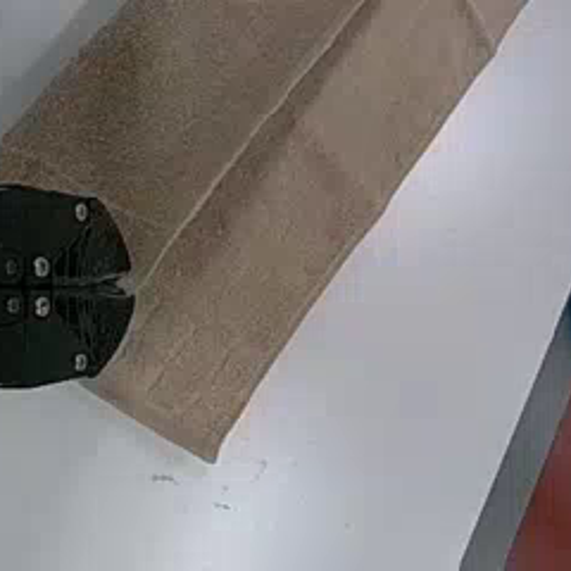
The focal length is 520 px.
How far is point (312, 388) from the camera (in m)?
0.376
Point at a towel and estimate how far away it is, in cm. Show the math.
Location: (270, 203)
Endpoints: (86, 43), (362, 234)
Span in the image = √((362 - 86)² + (234 - 43)²) = 336 px
Physical span ≈ 20.8 cm
Distance = focal length × physical span / span in the image = 520 × 20.8 / 336 = 32.2 cm
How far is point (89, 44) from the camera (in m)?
0.267
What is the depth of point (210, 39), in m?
0.282
